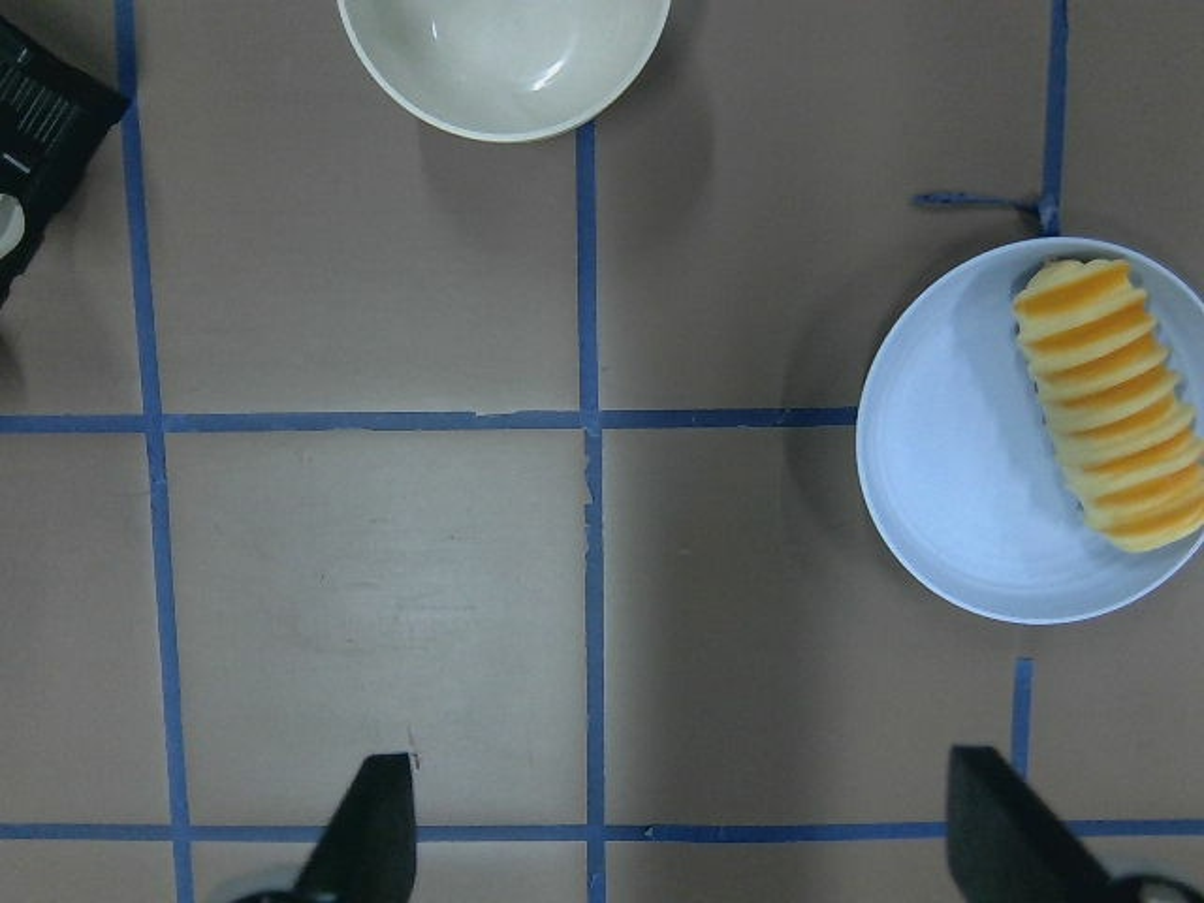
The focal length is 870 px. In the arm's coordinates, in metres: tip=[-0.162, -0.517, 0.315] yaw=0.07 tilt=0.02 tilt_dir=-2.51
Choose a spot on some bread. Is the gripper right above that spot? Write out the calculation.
Bread: pixel (1114, 403)
Where the gripper would land: (638, 492)
Gap right in the image ≈ 0.232 m
Gap up in the image ≈ 0.050 m
Image right, in the arm's axes = (cos(yaw), sin(yaw)) = (cos(0.07), sin(0.07)) = (0.998, 0.070)
Image up, in the arm's axes = (-sin(yaw), cos(yaw)) = (-0.070, 0.998)
Move = gap right × image right + gap up × image up = 0.232 × (0.998, 0.070) + 0.050 × (-0.070, 0.998) = (0.228, 0.066) m
Target = tip + move = (-0.162, -0.517) + (0.228, 0.066) = (0.066, -0.451) m
Length of the move = √(0.228² + 0.066²) = 0.237 m
Lined up (within 0.02 m)? 0.237 ≥ 0.02, so no
